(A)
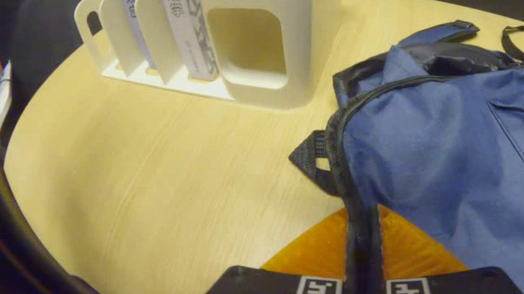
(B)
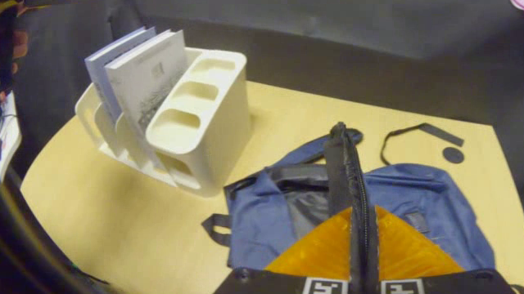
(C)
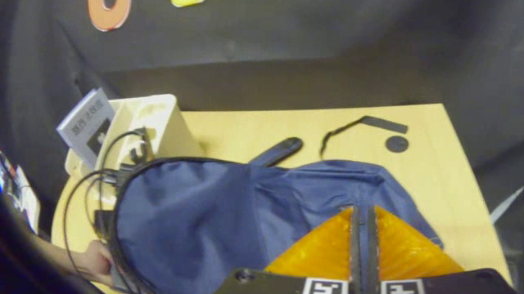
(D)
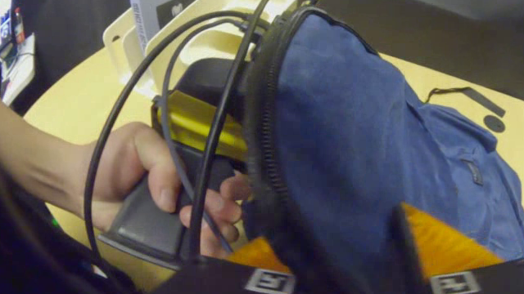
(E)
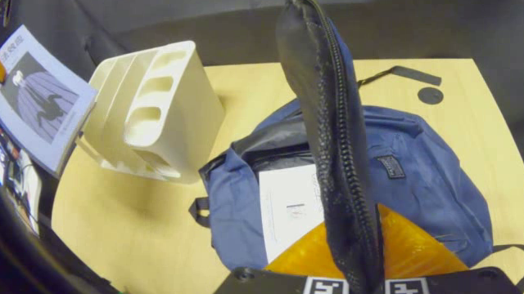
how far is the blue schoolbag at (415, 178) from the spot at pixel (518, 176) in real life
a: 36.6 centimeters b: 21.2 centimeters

b: 21.2 centimeters

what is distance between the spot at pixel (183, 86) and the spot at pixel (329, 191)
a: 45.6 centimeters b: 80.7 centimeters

a: 45.6 centimeters

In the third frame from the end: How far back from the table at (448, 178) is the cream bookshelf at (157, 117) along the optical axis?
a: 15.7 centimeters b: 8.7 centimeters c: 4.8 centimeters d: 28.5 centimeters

a: 15.7 centimeters

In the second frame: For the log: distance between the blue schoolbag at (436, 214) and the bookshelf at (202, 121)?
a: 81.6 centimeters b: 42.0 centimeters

b: 42.0 centimeters

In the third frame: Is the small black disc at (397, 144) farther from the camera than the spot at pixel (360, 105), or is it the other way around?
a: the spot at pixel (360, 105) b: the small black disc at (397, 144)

a: the spot at pixel (360, 105)

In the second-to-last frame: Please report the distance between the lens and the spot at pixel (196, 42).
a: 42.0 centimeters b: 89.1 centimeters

a: 42.0 centimeters

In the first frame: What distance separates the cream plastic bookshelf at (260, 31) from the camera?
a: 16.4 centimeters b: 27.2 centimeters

b: 27.2 centimeters

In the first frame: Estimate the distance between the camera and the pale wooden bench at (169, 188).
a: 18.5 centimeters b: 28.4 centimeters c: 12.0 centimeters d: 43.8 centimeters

b: 28.4 centimeters

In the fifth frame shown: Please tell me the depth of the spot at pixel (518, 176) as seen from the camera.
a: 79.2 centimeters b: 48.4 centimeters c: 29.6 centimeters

c: 29.6 centimeters

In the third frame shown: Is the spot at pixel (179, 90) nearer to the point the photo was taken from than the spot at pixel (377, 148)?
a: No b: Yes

a: No

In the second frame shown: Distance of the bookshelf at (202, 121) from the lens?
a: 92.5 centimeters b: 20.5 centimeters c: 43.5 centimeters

c: 43.5 centimeters

